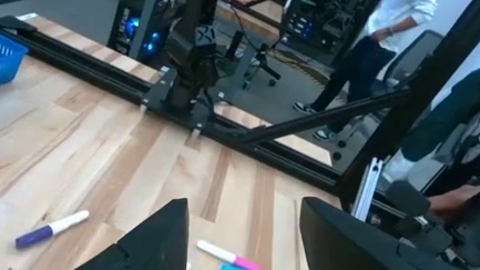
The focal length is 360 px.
(1) Sideways, where's the purple marker compared to the fingertips? (in meters) Roughly is fine. Number only. Count right as positive.
Solution: -0.18
(2) In the approach direction, what's the distance between the fingertips and the purple marker? (in meters) Roughly is fine. Number only.
Solution: 0.25
(3) How far above or below the gripper's pointing line is the purple marker in the wrist camera image? (in meters) Roughly is fine. Number only. Positive means down.
Solution: +0.15
